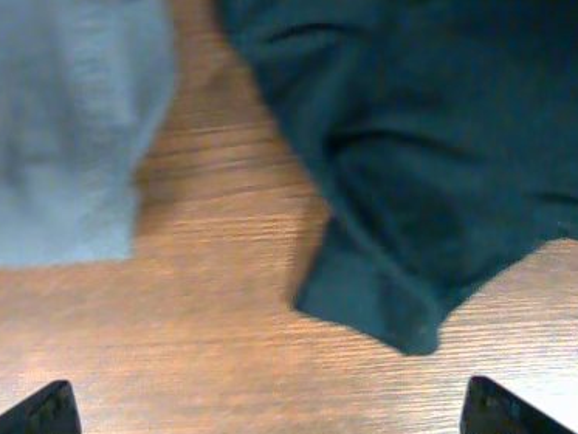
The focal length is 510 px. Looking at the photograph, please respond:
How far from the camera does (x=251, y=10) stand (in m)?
0.216

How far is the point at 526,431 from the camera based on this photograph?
0.072m

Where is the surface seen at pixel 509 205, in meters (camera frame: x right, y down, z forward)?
(0.096, -0.005, 0.223)

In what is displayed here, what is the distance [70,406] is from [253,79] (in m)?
0.163

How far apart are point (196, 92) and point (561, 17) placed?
0.164m

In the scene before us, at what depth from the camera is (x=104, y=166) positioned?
0.173 metres

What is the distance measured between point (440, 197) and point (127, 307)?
14.6 centimetres

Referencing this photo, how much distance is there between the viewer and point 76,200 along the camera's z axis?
0.171m

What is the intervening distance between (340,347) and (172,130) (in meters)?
0.121

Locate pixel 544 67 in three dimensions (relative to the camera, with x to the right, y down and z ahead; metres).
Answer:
(0.112, -0.066, 0.225)

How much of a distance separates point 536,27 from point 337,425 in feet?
0.646

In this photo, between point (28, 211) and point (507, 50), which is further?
point (507, 50)

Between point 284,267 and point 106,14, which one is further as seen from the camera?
point 284,267

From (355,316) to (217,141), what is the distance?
3.84 inches

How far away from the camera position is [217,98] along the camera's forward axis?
0.731 feet

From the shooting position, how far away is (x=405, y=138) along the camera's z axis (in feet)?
0.726

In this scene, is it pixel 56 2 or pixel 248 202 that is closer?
pixel 56 2

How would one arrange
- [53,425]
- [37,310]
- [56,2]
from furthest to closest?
[37,310] > [56,2] > [53,425]

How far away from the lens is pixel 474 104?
0.224 meters

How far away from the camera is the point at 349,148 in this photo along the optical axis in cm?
21.8

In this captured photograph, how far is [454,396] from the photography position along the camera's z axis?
0.735 feet

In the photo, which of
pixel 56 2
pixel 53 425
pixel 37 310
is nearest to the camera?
pixel 53 425

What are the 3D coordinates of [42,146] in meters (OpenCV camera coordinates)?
(-0.082, -0.023, 0.164)
